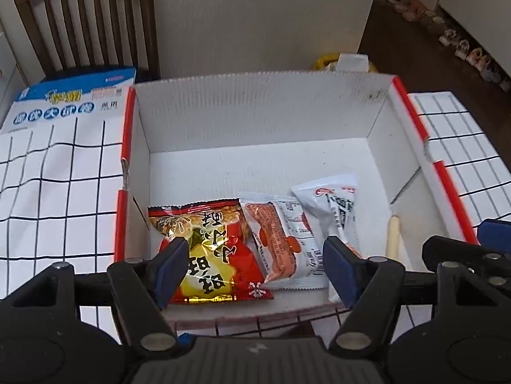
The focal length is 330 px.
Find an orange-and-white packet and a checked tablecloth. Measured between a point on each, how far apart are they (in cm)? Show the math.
Orange-and-white packet: at (282, 241), depth: about 27.9 cm
Checked tablecloth: at (6, 197), depth: about 32.1 cm
Difference across the image: about 32.7 cm
Depth difference = 32.1 - 27.9 = 4.2 cm
Total distance = sqrt(difference across the image^2 + depth difference^2) = sqrt(32.7^2 + 4.2^2) = 33.0 cm
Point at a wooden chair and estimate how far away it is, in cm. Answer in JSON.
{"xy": [91, 14], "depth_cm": 83.9}
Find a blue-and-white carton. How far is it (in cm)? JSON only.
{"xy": [73, 103], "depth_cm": 81.0}
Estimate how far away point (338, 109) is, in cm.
36.6
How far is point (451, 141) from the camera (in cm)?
43.1
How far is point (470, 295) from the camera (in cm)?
7.5
